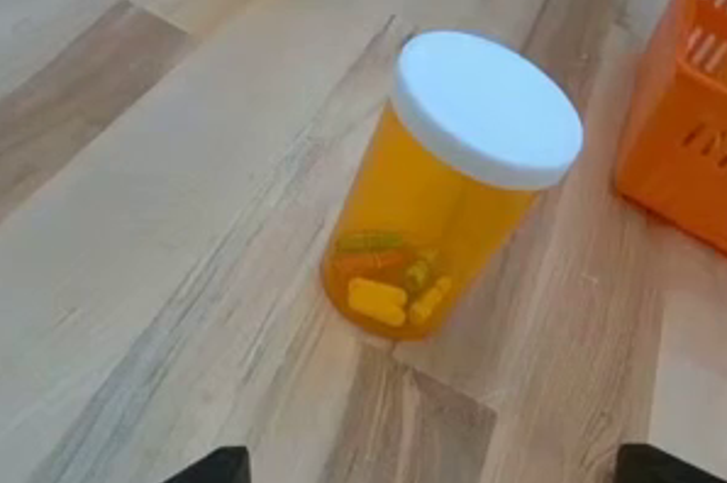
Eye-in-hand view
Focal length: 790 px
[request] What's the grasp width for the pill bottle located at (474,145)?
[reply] 3.9 cm
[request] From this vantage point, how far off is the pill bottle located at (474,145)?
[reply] 16.0 cm
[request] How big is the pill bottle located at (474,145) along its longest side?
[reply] 7.6 cm
